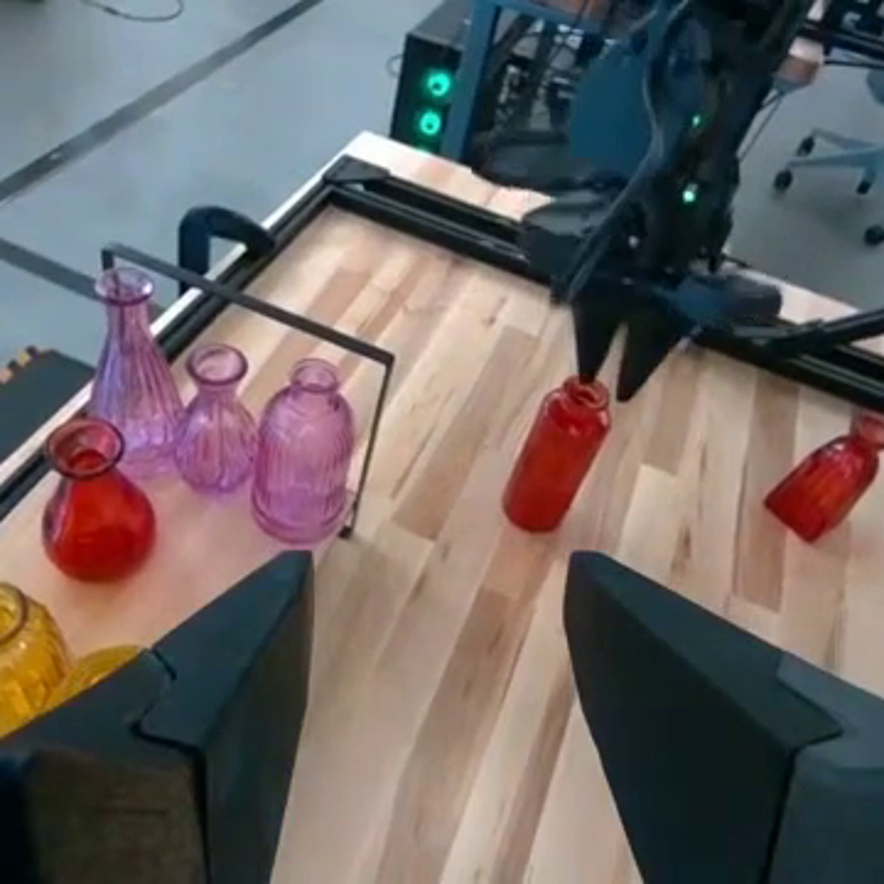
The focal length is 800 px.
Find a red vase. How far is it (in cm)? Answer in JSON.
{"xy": [811, 499], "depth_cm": 65.5}
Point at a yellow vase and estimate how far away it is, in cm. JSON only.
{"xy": [6, 651], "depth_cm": 35.8}
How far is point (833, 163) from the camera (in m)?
3.041
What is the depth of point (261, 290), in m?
0.786
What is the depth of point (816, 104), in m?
3.491
